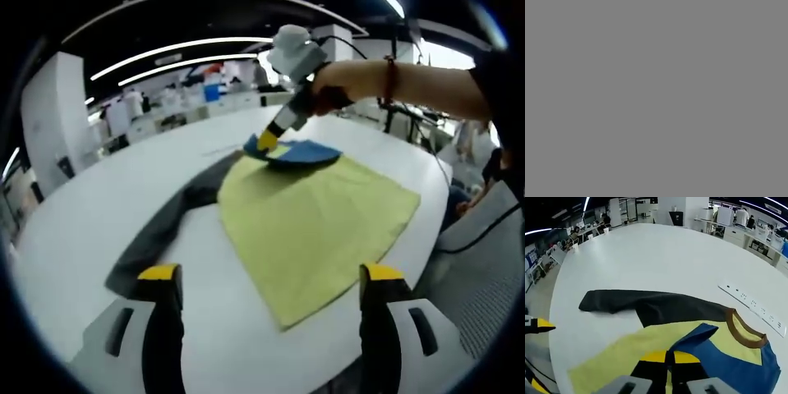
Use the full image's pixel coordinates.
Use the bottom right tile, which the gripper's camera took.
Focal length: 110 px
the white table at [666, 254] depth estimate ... 48.9 cm
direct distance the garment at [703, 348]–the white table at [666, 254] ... 42.9 cm
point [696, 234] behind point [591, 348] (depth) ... 56.3 cm
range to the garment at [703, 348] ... 17.8 cm
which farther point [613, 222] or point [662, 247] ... point [613, 222]
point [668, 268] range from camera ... 39.9 cm
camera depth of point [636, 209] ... 461.1 cm
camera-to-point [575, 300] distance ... 32.6 cm
